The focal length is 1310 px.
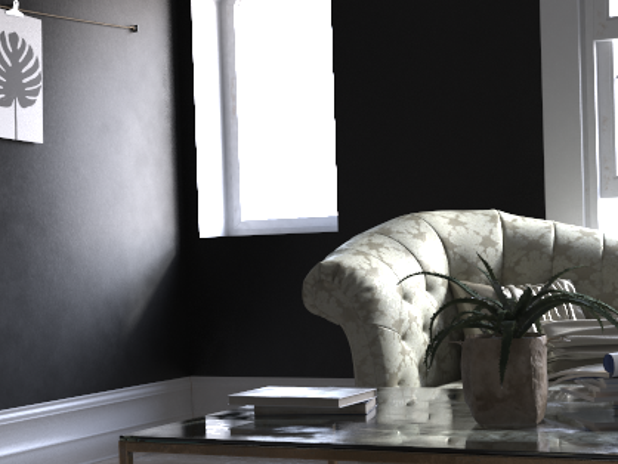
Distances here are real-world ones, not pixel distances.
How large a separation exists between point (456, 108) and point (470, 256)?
4.04 ft

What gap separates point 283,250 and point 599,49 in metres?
1.92

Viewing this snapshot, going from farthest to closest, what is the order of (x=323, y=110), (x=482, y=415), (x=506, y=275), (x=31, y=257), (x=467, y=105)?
(x=323, y=110) > (x=467, y=105) > (x=31, y=257) > (x=506, y=275) > (x=482, y=415)

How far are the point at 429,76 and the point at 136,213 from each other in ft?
5.38

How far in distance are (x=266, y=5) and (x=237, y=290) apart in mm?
1600

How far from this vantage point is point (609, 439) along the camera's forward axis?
2.62 m

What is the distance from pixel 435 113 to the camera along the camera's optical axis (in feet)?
21.3

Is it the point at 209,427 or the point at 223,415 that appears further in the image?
the point at 223,415

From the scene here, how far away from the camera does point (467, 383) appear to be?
2.94 meters

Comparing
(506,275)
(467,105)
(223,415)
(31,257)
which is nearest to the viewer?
(223,415)

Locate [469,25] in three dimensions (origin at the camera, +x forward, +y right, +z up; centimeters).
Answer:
(642, 78, 100)

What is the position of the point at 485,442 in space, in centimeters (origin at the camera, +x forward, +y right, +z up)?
(263, 36, -43)

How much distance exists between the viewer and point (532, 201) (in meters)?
6.27

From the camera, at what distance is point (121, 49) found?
21.9 ft

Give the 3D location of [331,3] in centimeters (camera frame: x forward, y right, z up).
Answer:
(675, 12, 116)

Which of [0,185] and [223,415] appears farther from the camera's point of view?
[0,185]

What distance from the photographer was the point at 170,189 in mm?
7032

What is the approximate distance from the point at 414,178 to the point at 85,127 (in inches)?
64.4

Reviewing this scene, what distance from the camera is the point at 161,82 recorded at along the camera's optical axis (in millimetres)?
6998

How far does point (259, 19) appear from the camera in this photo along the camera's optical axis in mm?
7328

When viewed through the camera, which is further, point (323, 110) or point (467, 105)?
point (323, 110)

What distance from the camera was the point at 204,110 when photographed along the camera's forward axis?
284 inches

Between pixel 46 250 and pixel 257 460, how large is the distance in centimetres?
140
